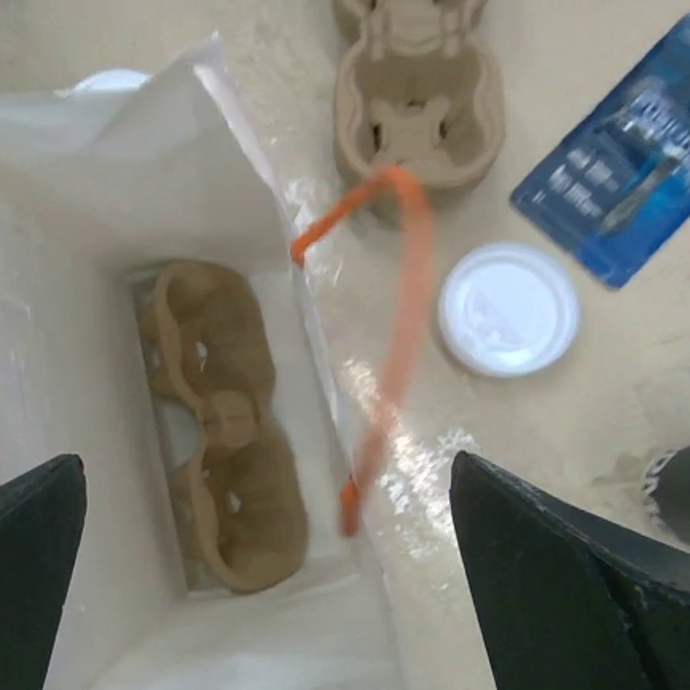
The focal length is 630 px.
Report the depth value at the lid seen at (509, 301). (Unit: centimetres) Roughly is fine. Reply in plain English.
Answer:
The lid seen at (509, 301) appears at a camera distance of 43 cm.
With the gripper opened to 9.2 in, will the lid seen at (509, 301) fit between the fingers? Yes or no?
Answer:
Yes.
